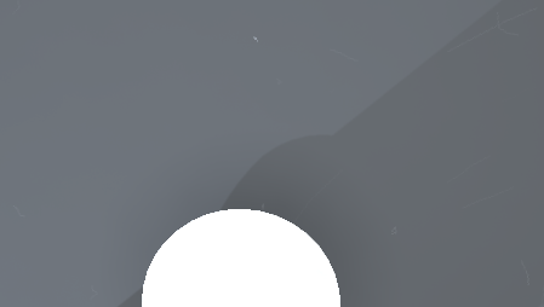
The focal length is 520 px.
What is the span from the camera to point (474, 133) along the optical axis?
0.240m

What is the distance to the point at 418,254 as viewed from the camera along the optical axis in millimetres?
248

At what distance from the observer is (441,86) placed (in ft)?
0.782

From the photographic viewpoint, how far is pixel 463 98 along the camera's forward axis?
23.8cm

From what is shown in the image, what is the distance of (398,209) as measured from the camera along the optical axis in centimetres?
24.6

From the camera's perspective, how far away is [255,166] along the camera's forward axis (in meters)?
0.248

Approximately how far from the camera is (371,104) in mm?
241

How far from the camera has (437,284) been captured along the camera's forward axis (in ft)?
0.816

